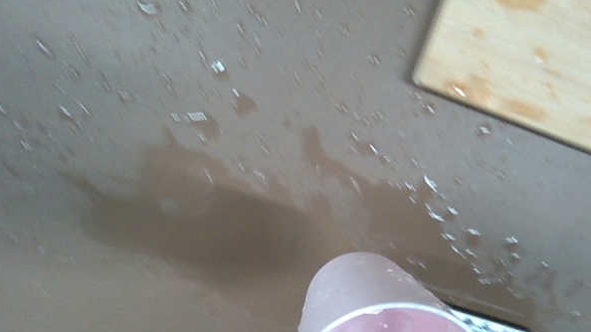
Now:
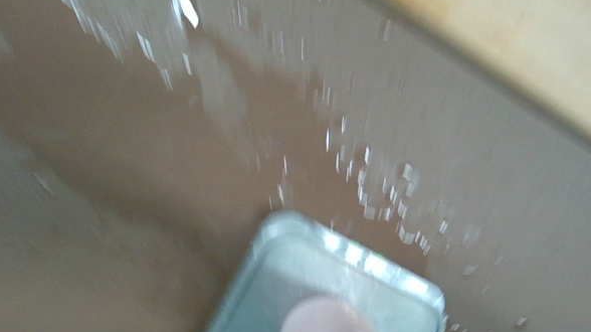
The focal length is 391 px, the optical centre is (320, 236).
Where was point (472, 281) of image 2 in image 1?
[580, 321]
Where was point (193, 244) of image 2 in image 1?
hidden
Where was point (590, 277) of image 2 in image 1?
out of view
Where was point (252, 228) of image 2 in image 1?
hidden
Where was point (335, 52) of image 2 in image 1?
[440, 159]
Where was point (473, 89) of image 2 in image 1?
[567, 163]
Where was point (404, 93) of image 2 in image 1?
[504, 179]
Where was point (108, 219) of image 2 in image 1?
[266, 322]
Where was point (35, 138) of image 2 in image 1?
[204, 271]
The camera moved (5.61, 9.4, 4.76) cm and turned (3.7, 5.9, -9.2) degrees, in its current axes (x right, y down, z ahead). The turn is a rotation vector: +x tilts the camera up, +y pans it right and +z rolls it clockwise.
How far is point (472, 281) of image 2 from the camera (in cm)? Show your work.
Match in image 1: (580, 321)
Lens distortion: small
With the camera's turn undone = (580, 321) rotated by (-3.7, -5.9, 9.2) degrees = (512, 378)
Disparity in y = 378 - 281 = 97 px
Pixels from centre = 378 - 236 = 142 px
Depth = (focal length * move down - pixels from centre * move ahead) / disparity = (391 * 9.4 - 142 * 4.76) / 97 = (3675.4 - 675.92) / 97 = 2999.48 / 97 = 30.9 cm
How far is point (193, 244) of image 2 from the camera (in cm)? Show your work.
Match in image 1: hidden, so can't triangulate
Estimated depth ~ 28.0 cm
